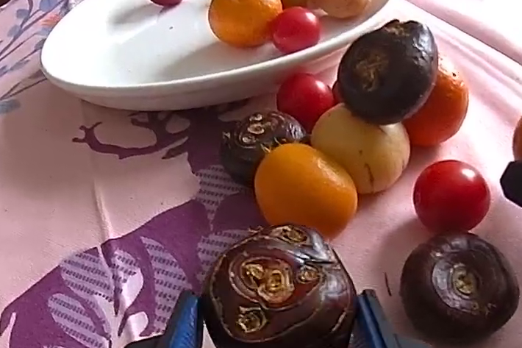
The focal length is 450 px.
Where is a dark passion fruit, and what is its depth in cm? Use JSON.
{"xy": [280, 293], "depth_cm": 11.2}
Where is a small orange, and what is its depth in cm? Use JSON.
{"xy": [301, 187], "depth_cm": 16.3}
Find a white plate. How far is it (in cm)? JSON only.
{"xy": [120, 51], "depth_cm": 31.6}
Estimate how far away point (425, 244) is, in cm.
15.3
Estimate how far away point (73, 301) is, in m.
0.178
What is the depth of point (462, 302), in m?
0.135
